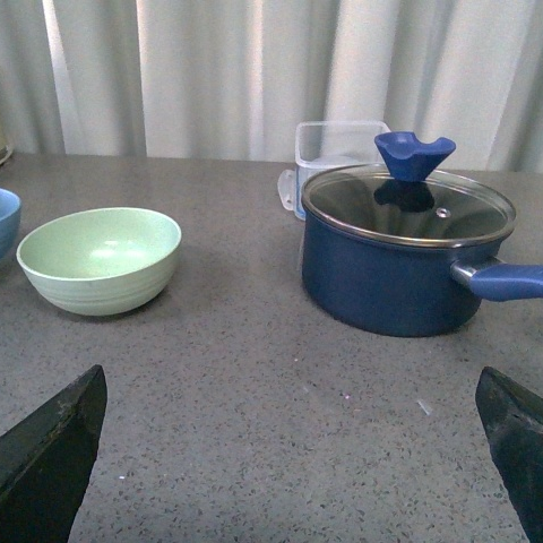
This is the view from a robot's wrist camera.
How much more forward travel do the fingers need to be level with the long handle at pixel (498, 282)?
16.8 centimetres.
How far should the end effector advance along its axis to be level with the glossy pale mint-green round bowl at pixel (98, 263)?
30.7 centimetres.
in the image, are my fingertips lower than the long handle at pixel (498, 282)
Yes.
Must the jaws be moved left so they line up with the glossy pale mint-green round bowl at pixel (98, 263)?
Yes.
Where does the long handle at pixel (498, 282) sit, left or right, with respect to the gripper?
Right.
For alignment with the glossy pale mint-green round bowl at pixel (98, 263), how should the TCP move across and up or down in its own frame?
Left 15.1 centimetres, down 13.6 centimetres.
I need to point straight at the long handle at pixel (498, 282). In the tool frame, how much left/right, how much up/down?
Right 15.1 centimetres, down 7.5 centimetres.
